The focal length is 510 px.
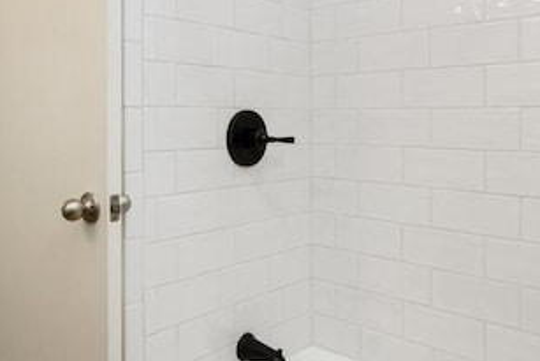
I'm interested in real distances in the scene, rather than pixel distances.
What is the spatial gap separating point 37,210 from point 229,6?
77cm

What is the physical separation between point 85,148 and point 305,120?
0.83m

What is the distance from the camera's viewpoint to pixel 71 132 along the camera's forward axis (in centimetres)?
114

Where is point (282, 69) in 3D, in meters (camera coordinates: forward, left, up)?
(1.61, -0.03, 0.35)

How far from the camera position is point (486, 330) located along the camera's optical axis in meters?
1.49

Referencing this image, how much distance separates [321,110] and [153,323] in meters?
0.89

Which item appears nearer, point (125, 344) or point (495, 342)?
point (125, 344)

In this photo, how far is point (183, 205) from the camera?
4.35 feet

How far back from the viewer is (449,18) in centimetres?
147

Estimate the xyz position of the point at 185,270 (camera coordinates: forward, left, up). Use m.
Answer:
(1.34, 0.23, -0.23)

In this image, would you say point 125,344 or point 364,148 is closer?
point 125,344

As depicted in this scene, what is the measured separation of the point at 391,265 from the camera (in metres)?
1.65

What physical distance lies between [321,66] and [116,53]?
0.83 metres

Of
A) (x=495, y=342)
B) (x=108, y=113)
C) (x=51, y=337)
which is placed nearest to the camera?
(x=108, y=113)

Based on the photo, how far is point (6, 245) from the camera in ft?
4.55

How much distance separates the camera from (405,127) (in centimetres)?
158

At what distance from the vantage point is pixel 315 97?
175cm

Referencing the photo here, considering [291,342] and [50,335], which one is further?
[291,342]

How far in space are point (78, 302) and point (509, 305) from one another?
3.60ft

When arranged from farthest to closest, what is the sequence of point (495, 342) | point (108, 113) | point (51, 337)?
1. point (495, 342)
2. point (51, 337)
3. point (108, 113)

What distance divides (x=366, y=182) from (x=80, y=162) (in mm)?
918

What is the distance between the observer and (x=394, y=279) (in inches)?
64.8

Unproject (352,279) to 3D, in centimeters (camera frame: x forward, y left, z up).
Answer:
(173, -25, -31)
